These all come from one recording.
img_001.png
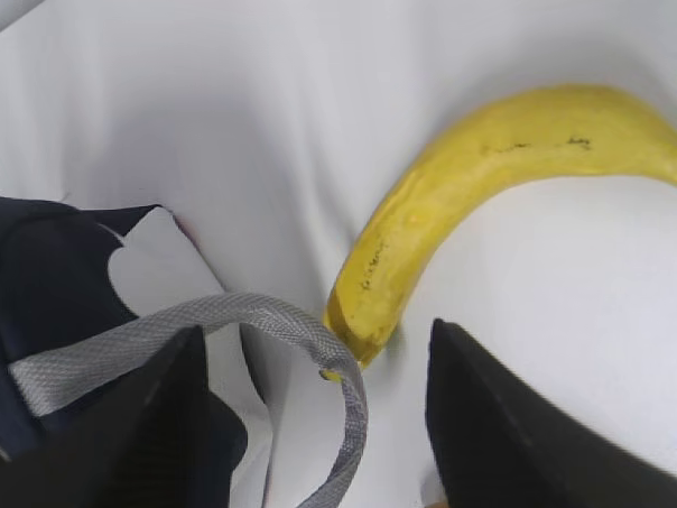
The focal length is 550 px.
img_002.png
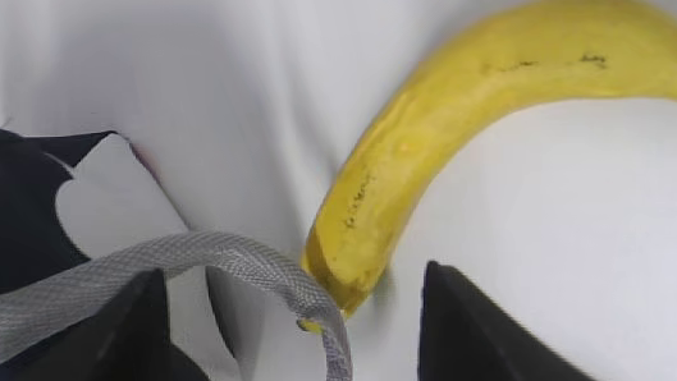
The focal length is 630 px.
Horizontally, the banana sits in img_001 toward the right.
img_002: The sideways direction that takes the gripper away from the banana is left.
